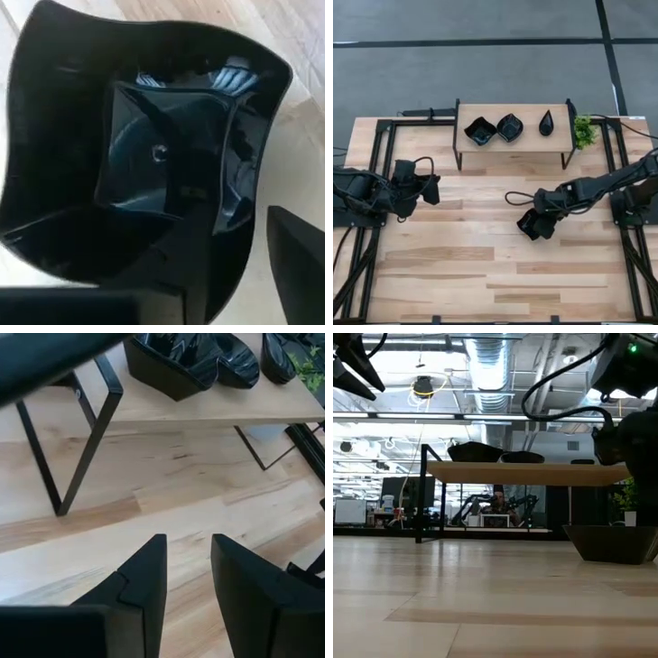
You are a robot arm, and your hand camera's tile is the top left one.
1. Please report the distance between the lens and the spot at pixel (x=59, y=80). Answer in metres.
0.121
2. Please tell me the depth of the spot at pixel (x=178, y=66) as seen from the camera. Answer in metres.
0.112
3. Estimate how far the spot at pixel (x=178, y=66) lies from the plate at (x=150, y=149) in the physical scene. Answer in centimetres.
2.9
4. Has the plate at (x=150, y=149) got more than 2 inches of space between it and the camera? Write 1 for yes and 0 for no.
1
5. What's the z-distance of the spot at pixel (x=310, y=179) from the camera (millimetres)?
120
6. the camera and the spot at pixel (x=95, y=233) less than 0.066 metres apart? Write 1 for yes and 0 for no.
0
